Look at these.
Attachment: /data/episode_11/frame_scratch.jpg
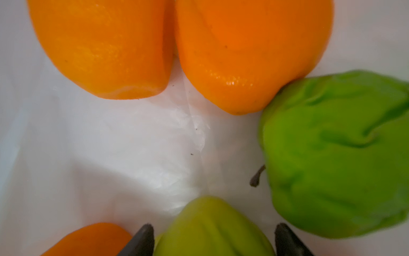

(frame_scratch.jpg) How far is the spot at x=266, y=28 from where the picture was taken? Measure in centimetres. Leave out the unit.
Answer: 7.0
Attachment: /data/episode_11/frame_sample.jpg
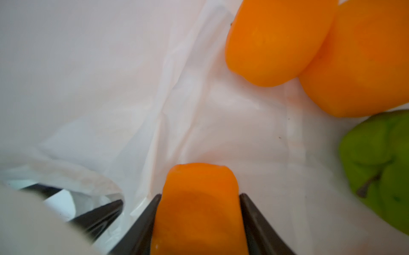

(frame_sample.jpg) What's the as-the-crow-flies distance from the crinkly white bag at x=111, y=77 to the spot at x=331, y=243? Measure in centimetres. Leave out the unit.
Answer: 27.3
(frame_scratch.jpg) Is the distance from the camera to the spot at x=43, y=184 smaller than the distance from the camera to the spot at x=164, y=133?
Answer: no
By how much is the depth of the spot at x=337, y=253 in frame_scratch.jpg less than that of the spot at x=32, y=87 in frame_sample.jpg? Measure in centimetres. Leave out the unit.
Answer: 11.4
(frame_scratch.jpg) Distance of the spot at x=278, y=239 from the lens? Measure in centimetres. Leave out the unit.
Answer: 8.3
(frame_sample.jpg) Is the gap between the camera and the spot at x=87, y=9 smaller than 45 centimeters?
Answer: yes
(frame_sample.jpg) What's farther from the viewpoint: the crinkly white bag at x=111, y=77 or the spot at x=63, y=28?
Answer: spot at x=63, y=28
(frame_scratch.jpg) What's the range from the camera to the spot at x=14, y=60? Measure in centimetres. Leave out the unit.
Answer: 16.1
